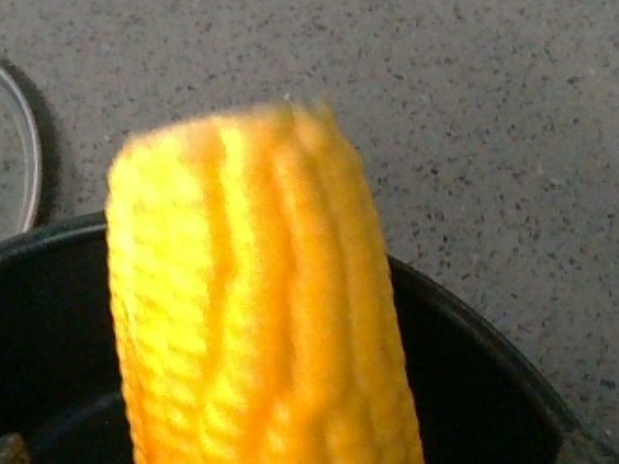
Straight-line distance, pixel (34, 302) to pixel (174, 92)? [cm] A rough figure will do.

14 cm

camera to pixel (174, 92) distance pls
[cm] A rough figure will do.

28 cm

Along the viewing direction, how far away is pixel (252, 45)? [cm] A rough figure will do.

30 cm

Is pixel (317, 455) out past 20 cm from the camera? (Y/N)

N

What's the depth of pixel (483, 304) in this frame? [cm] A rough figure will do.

24 cm

